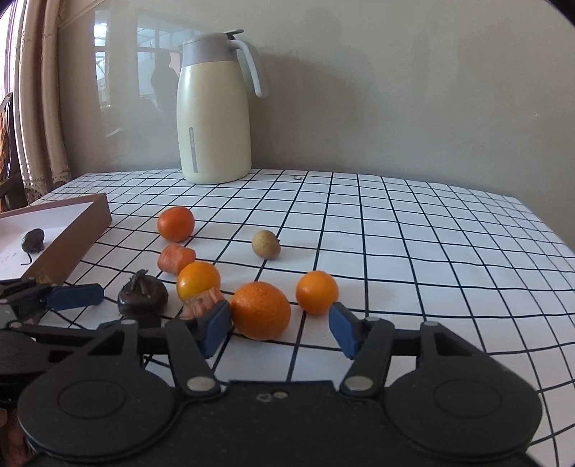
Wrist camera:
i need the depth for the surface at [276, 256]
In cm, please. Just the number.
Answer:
25.6
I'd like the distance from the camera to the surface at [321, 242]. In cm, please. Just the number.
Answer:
28.7
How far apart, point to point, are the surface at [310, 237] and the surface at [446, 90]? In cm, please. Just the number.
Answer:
42.1
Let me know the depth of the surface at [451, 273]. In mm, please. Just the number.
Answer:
230
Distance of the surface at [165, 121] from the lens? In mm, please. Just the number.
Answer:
549
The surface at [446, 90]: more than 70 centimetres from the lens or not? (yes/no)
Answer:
No.
